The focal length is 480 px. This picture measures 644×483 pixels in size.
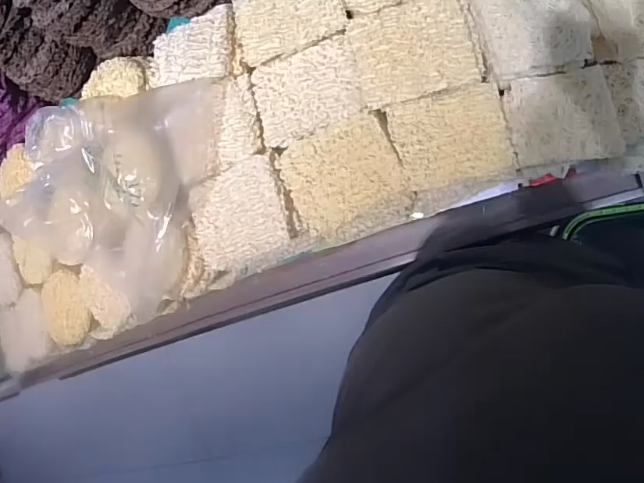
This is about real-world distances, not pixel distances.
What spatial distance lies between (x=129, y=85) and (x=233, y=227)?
24.7cm

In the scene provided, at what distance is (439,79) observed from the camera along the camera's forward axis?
465 millimetres

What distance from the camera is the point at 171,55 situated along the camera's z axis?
583 millimetres

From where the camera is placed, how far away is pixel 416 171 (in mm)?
490

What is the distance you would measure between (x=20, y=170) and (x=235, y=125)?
40.7cm

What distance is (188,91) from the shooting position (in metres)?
0.557

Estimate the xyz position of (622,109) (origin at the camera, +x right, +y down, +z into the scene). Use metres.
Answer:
(0.329, -0.164, 0.454)

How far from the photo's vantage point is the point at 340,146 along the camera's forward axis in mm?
518

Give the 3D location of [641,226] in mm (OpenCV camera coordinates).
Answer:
(898, -68, 1147)

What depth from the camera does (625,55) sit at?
1.429 feet

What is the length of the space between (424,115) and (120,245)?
0.391 metres

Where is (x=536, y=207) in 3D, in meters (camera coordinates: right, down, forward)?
(0.340, -0.061, 0.715)

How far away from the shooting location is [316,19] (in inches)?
19.88

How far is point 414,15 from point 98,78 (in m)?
0.428

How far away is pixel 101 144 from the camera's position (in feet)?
1.717

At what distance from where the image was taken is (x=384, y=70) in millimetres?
481
